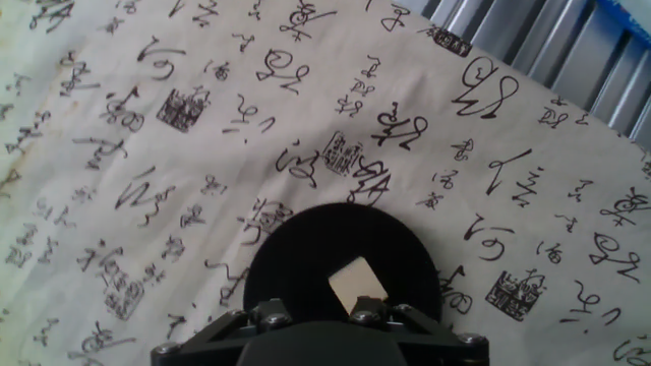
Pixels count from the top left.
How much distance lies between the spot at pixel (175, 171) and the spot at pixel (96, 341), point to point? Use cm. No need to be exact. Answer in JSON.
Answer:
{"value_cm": 14}
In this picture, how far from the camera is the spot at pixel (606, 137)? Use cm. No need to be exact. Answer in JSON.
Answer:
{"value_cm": 36}
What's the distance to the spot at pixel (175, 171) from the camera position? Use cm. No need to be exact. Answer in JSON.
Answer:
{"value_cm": 37}
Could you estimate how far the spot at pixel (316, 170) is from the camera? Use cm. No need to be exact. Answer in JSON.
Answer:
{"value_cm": 37}
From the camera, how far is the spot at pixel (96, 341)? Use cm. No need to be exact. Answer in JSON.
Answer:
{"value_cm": 35}
